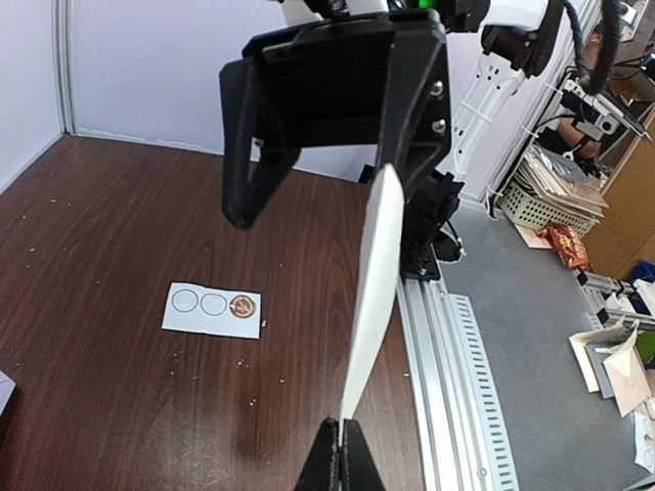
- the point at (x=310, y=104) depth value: 16.7 cm
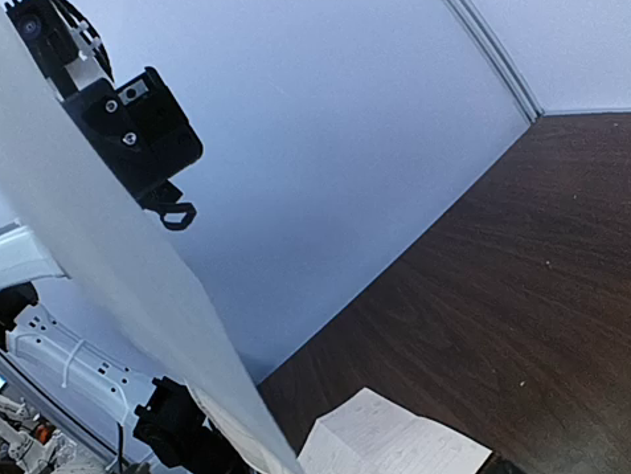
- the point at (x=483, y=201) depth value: 63.7 cm
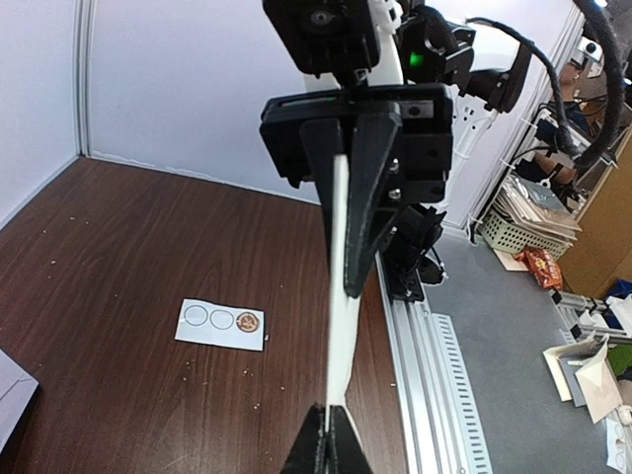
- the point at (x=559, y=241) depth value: 75.8 cm
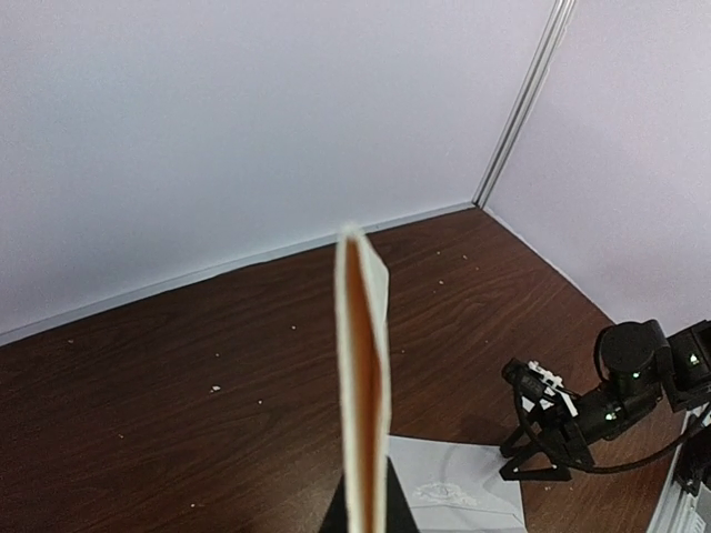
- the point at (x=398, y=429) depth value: 42.1 cm
